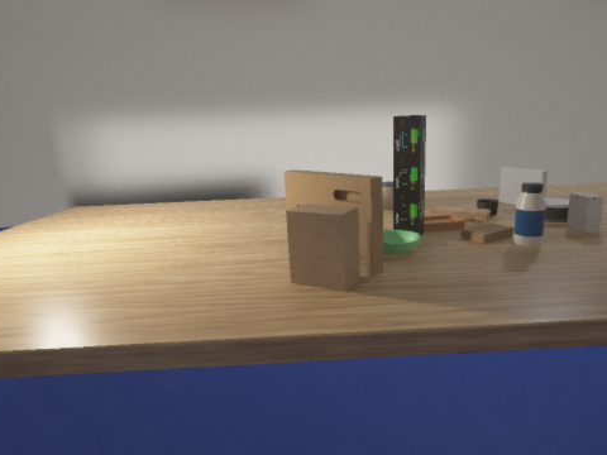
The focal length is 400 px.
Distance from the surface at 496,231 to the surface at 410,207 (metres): 0.15 metres
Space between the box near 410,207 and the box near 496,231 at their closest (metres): 0.07 metres
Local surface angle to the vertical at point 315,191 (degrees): 0°
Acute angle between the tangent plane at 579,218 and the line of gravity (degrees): 1°
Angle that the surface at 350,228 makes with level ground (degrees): 90°
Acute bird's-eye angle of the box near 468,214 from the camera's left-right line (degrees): 36°
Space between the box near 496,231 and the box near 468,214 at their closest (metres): 0.07 metres
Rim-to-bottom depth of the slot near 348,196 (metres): 0.01 metres
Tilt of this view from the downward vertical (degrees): 76°
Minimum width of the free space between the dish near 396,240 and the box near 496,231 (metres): 0.09 metres
